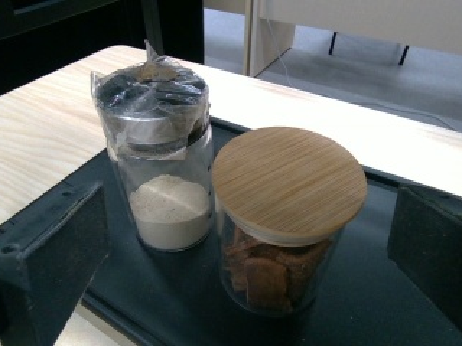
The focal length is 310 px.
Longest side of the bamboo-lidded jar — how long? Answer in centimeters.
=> 10.5
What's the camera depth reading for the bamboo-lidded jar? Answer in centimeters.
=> 13.7
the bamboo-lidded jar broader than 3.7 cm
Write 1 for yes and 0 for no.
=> 1
